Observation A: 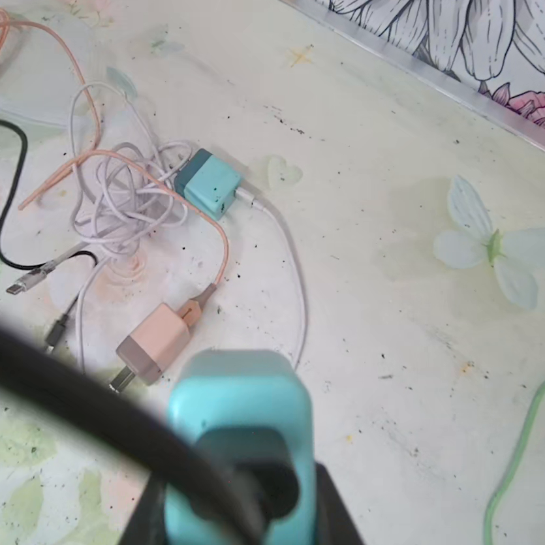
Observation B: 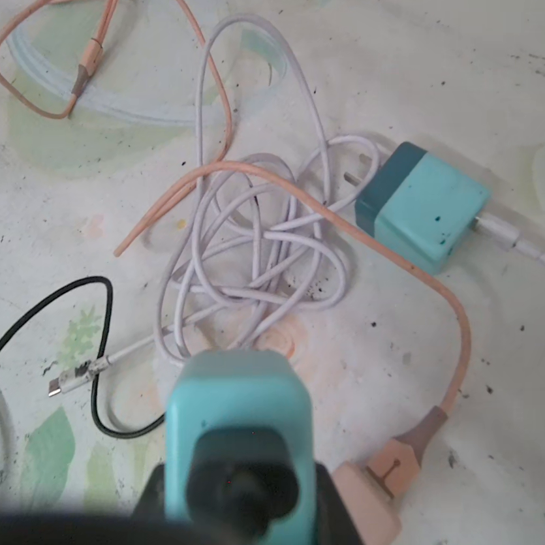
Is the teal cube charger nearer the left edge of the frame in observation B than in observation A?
No
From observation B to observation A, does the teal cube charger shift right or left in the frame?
Left
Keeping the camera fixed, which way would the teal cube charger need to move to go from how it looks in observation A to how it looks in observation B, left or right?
Right
